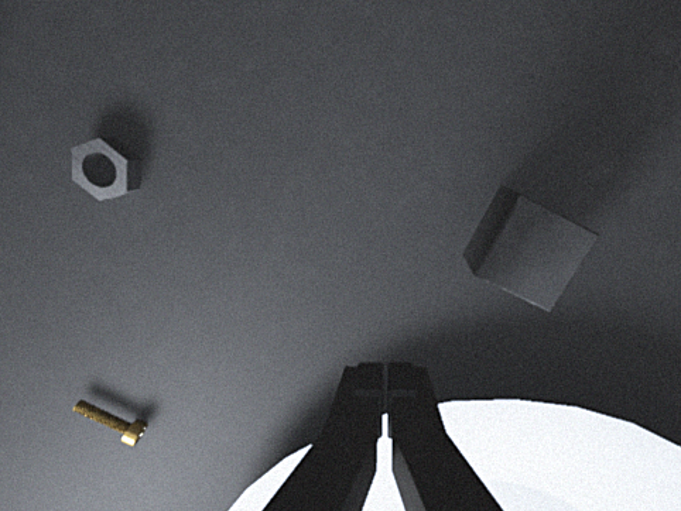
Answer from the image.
How far away from the viewer does the block sit (inches)?
4.9 in
How far away from the viewer does the nut sit (inches)?
5.4 in
How far away from the viewer does the bolt sit (inches)?
6.6 in
How far away from the viewer does point (680, 359) sit (inches)?
6.4 in
